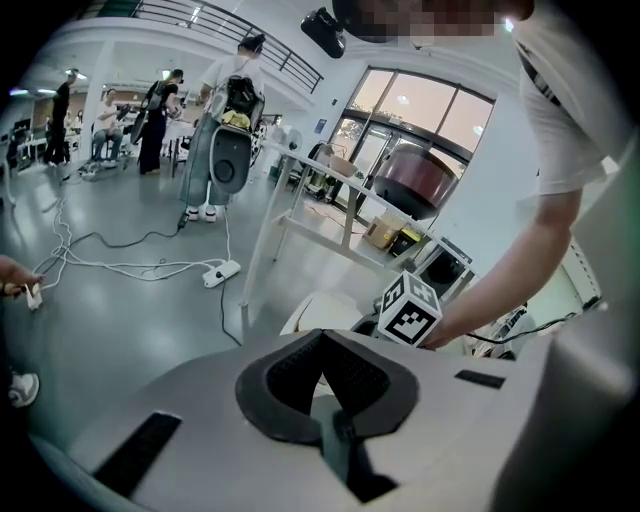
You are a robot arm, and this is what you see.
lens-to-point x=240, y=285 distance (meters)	0.83
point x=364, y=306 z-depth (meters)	1.20
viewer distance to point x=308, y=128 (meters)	3.78
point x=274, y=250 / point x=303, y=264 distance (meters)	0.28
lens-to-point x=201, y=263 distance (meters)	0.80
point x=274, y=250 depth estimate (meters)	1.28
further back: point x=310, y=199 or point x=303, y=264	point x=310, y=199
